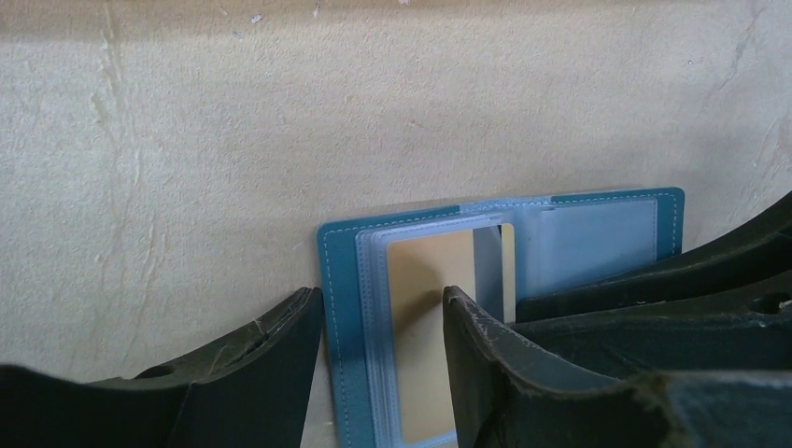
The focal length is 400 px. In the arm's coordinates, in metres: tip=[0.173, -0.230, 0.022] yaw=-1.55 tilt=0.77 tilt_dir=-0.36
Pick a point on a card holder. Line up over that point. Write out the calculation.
Card holder: pixel (510, 247)
Spot straight below the gripper: (376, 291)
Error right in the picture ≈ 0.056 m
Error up in the picture ≈ 0.015 m
Picture right, in the arm's axes = (cos(yaw), sin(yaw)) = (cos(-1.55), sin(-1.55)) = (0.021, -1.000)
Picture up, in the arm's axes = (-sin(yaw), cos(yaw)) = (1.000, 0.021)
Move = error right × picture right + error up × picture up = 0.056 × (0.021, -1.000) + 0.015 × (1.000, 0.021) = (0.016, -0.056) m
Goal = tip + move = (0.173, -0.230) + (0.016, -0.056) = (0.189, -0.286) m
Length of the move = √(0.016² + (-0.056)²) = 0.058 m
Lined up already (within 0.02 m)? 0.058 ≥ 0.02, so no
